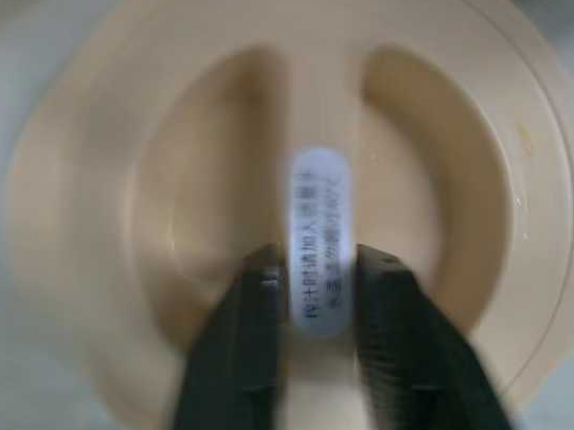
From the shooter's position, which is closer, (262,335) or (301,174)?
(262,335)

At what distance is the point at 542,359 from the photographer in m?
0.105

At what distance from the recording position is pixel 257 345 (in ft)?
0.215

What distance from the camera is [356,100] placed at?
96 millimetres

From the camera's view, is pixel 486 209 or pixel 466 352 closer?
pixel 466 352

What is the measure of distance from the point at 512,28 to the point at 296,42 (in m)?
0.053

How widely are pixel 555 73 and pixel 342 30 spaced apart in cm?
5.3

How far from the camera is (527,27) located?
102 mm

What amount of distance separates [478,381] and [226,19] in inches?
3.41

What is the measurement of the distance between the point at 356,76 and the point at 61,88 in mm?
67

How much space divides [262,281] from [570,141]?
84mm

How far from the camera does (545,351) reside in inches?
4.06

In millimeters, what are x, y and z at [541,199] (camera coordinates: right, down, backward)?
(62, -4, -103)

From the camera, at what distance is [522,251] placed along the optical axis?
0.097 m

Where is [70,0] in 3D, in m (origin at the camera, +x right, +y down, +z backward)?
(-0.052, -0.052, -0.100)

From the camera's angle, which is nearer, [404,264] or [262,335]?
[262,335]

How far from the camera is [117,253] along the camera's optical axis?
0.304ft

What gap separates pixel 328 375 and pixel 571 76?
9.1cm

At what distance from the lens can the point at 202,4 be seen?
9.4 cm

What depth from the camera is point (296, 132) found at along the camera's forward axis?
9.2cm

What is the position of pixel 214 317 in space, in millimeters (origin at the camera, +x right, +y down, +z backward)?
(-13, 18, -74)
